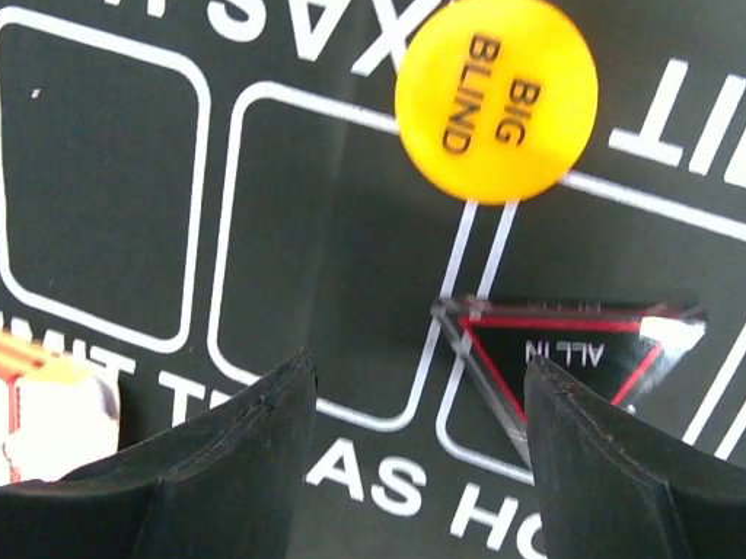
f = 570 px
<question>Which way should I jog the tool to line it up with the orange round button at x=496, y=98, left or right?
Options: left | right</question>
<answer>right</answer>
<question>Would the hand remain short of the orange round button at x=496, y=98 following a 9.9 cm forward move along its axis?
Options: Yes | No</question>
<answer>No</answer>
